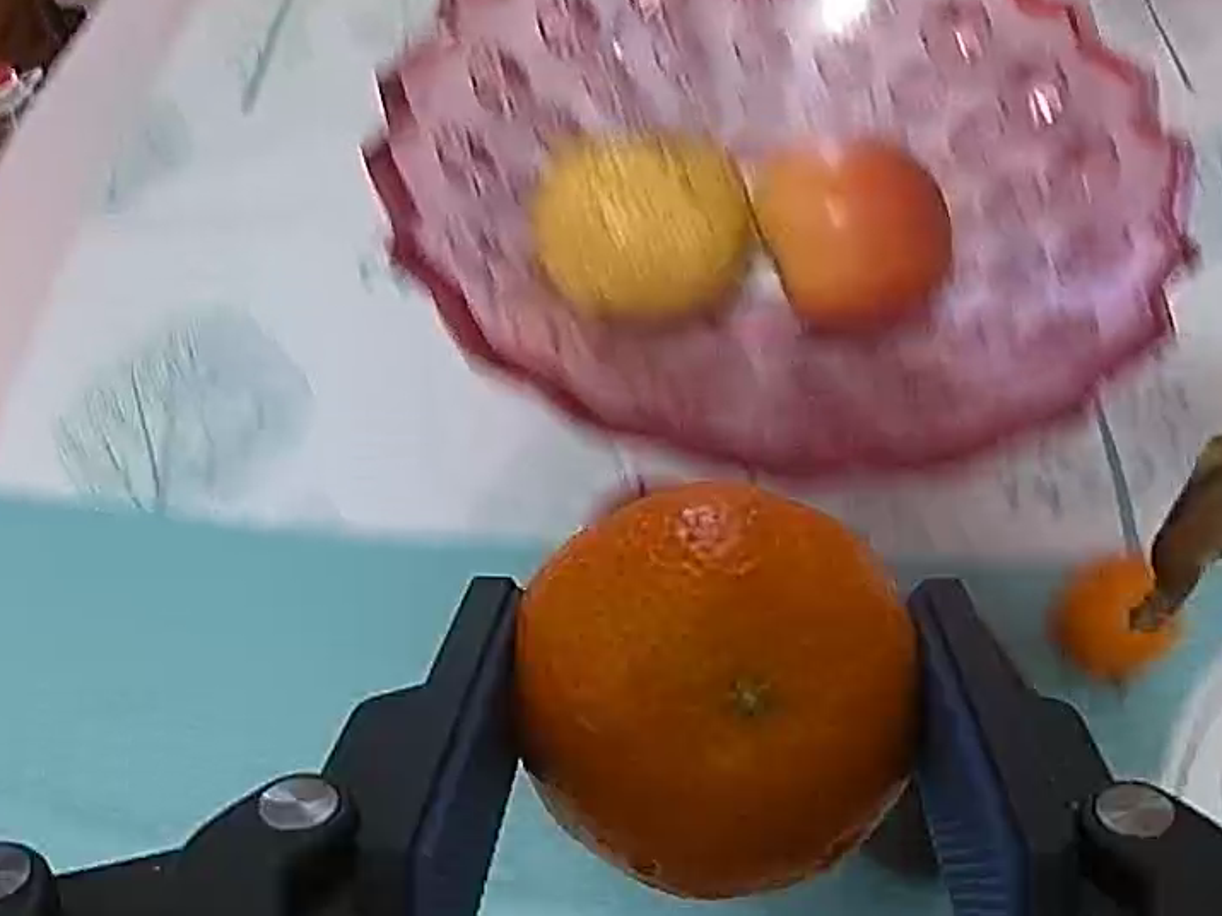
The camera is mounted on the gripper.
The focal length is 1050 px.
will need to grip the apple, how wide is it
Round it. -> 6 cm.
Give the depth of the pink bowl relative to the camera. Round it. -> 40 cm.
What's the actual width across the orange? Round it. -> 4 cm.
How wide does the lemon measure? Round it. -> 7 cm.
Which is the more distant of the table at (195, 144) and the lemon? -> The table.
